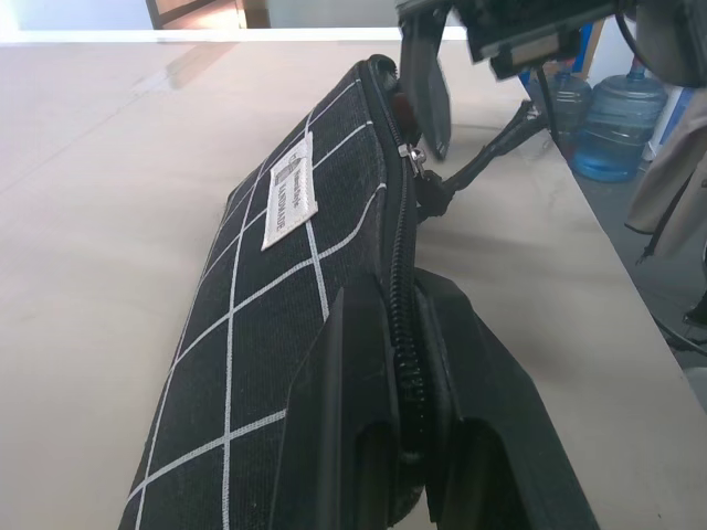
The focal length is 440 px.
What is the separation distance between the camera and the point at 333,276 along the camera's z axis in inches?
4.88

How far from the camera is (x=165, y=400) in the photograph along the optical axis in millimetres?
158

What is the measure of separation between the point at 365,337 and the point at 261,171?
175 mm

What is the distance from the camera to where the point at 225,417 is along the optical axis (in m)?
0.124

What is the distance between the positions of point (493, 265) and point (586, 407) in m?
0.085

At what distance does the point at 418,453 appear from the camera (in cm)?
6.4

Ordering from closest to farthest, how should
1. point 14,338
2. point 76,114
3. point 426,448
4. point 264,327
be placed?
point 426,448, point 264,327, point 14,338, point 76,114

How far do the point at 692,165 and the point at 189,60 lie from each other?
92.9 centimetres

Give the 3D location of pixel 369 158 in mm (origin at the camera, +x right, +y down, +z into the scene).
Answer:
(5, -35, 142)

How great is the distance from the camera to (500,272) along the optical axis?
227mm

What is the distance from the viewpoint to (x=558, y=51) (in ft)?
0.583

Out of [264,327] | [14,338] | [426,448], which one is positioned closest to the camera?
[426,448]

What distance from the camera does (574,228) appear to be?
0.831ft

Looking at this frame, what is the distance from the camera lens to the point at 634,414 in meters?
0.167

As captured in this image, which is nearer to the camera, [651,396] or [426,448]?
[426,448]

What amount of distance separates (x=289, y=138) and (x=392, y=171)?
10.6 centimetres

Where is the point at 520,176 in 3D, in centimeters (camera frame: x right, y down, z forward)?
(11.5, -6.2, 30.1)

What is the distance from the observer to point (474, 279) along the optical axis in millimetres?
223

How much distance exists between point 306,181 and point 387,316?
11.2 cm

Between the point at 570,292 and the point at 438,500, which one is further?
the point at 570,292

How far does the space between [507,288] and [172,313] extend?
0.551 feet

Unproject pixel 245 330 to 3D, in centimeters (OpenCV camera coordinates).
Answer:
(-3.5, 2.1, 14.2)

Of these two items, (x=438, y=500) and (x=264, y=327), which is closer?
(x=438, y=500)
